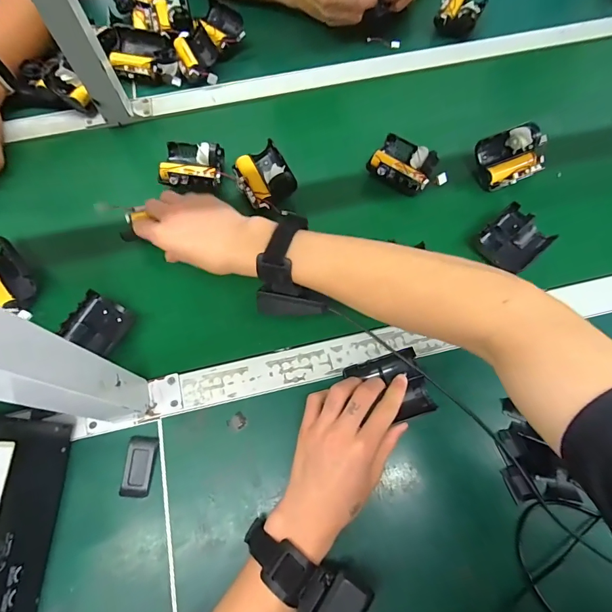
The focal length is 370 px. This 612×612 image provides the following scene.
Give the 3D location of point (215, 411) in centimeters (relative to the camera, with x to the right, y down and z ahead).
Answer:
(-9.6, 11.2, 39.5)

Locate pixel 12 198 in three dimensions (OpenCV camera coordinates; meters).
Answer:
(-0.417, -0.153, 0.530)

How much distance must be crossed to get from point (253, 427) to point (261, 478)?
5.0 centimetres

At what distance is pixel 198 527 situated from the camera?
356mm

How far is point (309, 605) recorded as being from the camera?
0.999 feet

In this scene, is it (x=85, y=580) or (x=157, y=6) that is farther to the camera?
(x=157, y=6)

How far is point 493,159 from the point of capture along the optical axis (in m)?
0.501

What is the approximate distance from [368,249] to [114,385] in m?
0.252

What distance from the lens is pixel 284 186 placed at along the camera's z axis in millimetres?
481

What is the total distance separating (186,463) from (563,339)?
1.138 ft

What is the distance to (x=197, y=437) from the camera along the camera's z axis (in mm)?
387

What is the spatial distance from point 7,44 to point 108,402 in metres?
0.578

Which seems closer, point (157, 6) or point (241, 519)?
point (241, 519)

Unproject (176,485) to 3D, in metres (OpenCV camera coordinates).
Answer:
(-0.128, 0.178, 0.370)

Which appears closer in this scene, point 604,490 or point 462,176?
point 604,490

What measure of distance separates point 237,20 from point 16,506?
69.4cm

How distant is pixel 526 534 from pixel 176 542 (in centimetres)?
32.8

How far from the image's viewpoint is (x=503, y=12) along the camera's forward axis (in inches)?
37.73

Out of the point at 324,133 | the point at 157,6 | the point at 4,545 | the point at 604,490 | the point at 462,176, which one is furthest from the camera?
the point at 324,133

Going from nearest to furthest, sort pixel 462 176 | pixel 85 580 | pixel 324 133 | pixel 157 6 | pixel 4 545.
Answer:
pixel 4 545 < pixel 85 580 < pixel 462 176 < pixel 157 6 < pixel 324 133

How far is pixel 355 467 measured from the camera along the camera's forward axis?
318mm

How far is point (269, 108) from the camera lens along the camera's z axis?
0.892 meters

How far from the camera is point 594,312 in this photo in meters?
0.454
